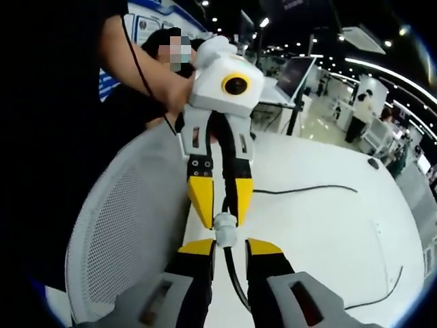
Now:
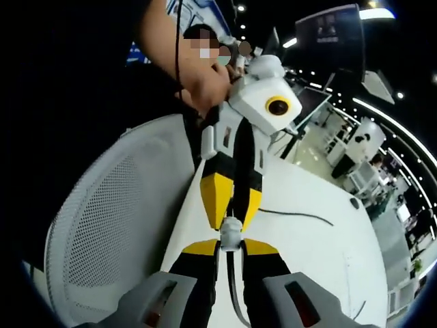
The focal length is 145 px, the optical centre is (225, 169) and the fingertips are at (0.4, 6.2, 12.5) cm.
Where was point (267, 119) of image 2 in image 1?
[231, 102]
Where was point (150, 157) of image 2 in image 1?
[147, 168]
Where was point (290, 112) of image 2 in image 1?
[251, 86]
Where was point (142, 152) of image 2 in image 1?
[137, 165]
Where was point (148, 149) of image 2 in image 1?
[143, 161]
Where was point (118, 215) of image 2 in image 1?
[129, 226]
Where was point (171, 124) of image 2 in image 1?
[158, 134]
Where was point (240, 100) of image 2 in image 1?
[196, 95]
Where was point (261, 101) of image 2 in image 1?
[215, 86]
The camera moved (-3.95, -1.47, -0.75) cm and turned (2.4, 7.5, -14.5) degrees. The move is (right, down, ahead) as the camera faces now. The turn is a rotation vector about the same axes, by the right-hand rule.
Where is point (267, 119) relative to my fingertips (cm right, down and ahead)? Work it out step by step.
In image 1: (231, 102)
Lens distortion: small
Without the rotation = (231, 102) rotated by (-2.4, -7.5, 14.5) degrees = (228, 111)
Disparity in x = 228 - 267 = -39 px
Pixels from centre = 228 - 225 = 3 px
Depth = (focal length * move right - pixels from centre * move ahead) / disparity = (145 * (-3.95) - 3 * (-0.75)) / (-39) = (-572.75 - (-2.25)) / (-39) = -570.5 / (-39) = 14.6 cm
Right of the camera: about 4.5 cm
Down from the camera: about -5.4 cm
From the fingertips = (right, down, depth) - fingertips = (4.5, -5.4, 14.6) - (0.4, 6.2, 12.5) = (4.1, -11.6, 2.1) cm
Is that point where the fingertips would close? no
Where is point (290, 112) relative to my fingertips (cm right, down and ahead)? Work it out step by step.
In image 1: (251, 86)
Lens distortion: noticeable, but triangulation still works here
Without the rotation = (251, 86) rotated by (-2.4, -7.5, 14.5) degrees = (250, 102)
Disparity in x = 250 - 290 = -40 px
Pixels from centre = 250 - 225 = 25 px
Depth = (focal length * move right - pixels from centre * move ahead) / disparity = (145 * (-3.95) - 25 * (-0.75)) / (-40) = (-572.75 - (-18.75)) / (-40) = -554 / (-40) = 13.8 cm
Right of the camera: about 7.1 cm
Down from the camera: about -6.3 cm
From the fingertips = (right, down, depth) - fingertips = (7.1, -6.3, 13.8) - (0.4, 6.2, 12.5) = (6.7, -12.5, 1.3) cm
Is that point where the fingertips would close? no
